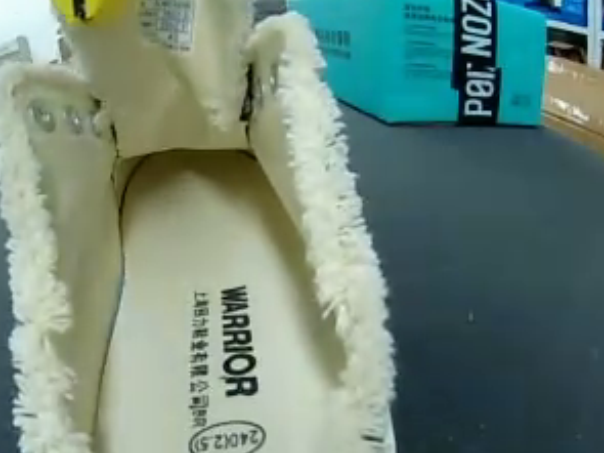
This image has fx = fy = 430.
the cream insole at (x=207, y=378) depth estimate (centimetres) = 9.4
3D distance between the cream insole at (x=207, y=378) and the surface at (x=449, y=183) (centimetres) = 23.9
the surface at (x=209, y=331)/the surface at (x=3, y=347) closer to camera = surface at (x=209, y=331)
deeper of the surface at (x=70, y=269) and the raised tongue at (x=156, y=11) = raised tongue at (x=156, y=11)
lens-to-surface at (x=566, y=298) distance (centimetres) = 17.4
z offset the surface at (x=449, y=183) from the surface at (x=164, y=74) (centimetres) = 16.0
est. distance the surface at (x=209, y=331) to the raised tongue at (x=156, y=11) (centimetres) = 9.4
